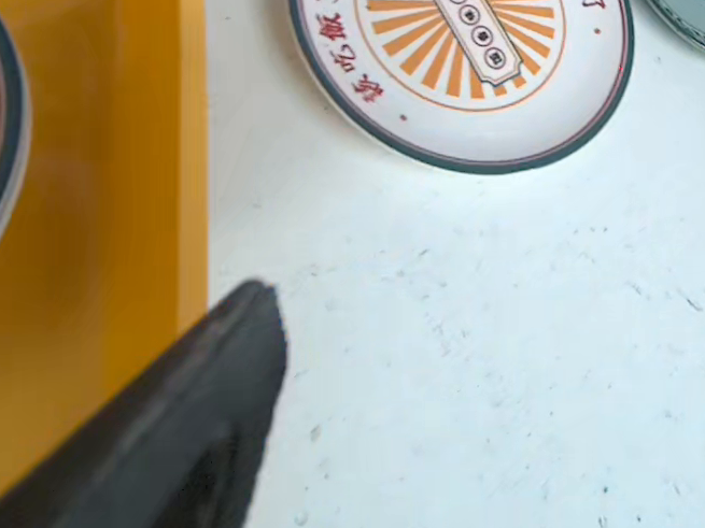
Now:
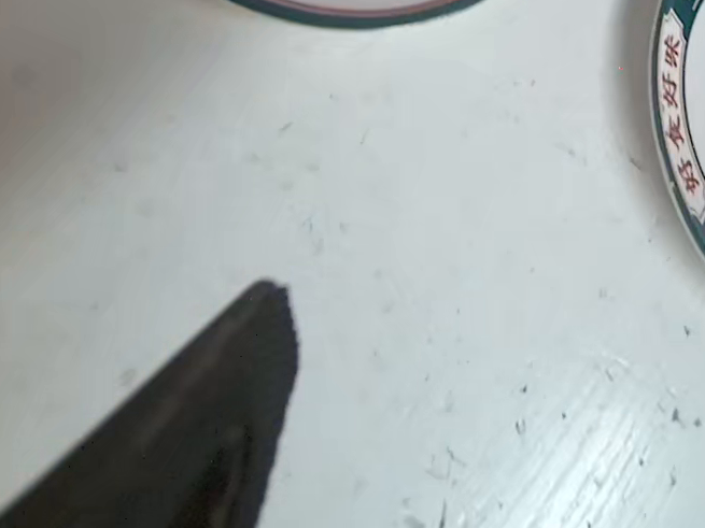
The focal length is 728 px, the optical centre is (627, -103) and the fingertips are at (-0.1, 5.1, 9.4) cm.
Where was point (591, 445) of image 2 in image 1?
out of view
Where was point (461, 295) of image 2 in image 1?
[552, 400]
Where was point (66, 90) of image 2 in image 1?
[282, 215]
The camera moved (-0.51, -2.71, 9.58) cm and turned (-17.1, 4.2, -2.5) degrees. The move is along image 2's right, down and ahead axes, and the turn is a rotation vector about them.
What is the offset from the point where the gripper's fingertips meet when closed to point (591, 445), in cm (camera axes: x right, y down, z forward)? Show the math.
Match in image 1: out of view, so can't triangulate
Depth ≈ 24.0 cm
Right of the camera ≈ -1.2 cm
Down from the camera ≈ 17.0 cm
Offset = (right, down, depth) - fingertips = (-1.2, 17.0, 24.0) - (-0.1, 5.1, 9.4) = (-1.1, 11.9, 14.6) cm
Between the fingers? no
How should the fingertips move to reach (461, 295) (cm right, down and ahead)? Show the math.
Match in image 1: (552, 400)
Lens distortion: small
Without the rotation = (552, 400) rotated by (17.1, -4.2, 2.5) degrees = (497, 126)
Shift in y = 126 - 295 = -169 px
Pixels from centre = 126 - (-103) = 229 px
Depth = (focal length · move down - pixels from centre · move ahead) / shift = (728 · (-2.71) - 229 · 9.58) / (-169) = (-1972.88 - 2193.82) / (-169) = -4166.7 / (-169) = 24.7 cm
Right of the camera ≈ -5.6 cm
Down from the camera ≈ 12.7 cm
Offset = (right, down, depth) - fingertips = (-5.6, 12.7, 24.7) - (-0.1, 5.1, 9.4) = (-5.5, 7.6, 15.3) cm
Between the fingers? no
